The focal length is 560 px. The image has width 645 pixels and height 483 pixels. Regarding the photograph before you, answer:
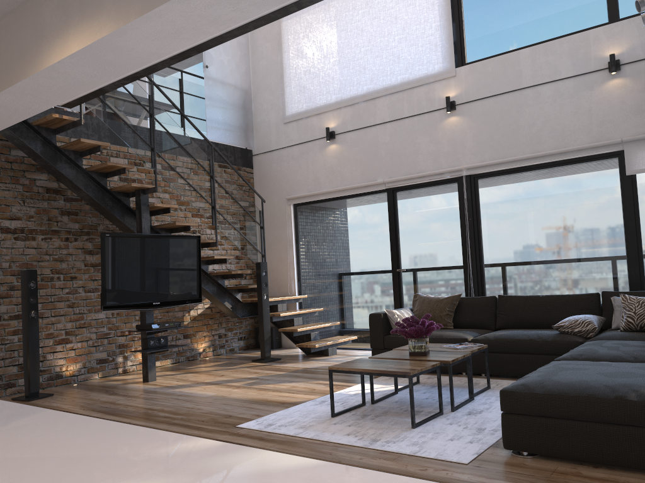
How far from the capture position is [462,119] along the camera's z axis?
6.40 m

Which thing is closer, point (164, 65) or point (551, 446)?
point (551, 446)

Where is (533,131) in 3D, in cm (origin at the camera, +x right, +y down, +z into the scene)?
(224, -126, 592)

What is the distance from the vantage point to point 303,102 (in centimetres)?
779

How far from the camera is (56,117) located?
5076 mm

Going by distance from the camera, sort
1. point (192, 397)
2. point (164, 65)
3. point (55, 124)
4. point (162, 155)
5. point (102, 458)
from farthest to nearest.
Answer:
point (162, 155)
point (55, 124)
point (192, 397)
point (164, 65)
point (102, 458)

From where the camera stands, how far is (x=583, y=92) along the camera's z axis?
222 inches

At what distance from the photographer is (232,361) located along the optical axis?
22.7ft

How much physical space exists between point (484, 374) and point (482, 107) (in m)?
3.00

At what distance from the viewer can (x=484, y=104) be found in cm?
625

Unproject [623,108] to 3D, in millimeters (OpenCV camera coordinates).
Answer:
(2917, -1376, 5418)

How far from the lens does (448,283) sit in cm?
659

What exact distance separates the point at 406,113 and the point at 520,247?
7.00ft

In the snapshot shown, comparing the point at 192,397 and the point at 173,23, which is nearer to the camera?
the point at 173,23

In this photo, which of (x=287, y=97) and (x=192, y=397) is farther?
(x=287, y=97)

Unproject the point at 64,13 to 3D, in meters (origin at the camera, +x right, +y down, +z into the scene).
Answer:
(-1.37, -1.26, 2.98)

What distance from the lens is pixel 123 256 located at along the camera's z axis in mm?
5436

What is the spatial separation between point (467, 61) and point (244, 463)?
21.0 feet

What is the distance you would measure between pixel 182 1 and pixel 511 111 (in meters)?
4.51

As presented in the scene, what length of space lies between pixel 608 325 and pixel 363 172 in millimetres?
3443

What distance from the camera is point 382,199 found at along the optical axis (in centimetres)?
711

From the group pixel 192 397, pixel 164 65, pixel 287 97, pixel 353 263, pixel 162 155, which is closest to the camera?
pixel 164 65

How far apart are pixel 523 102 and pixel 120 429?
587 cm
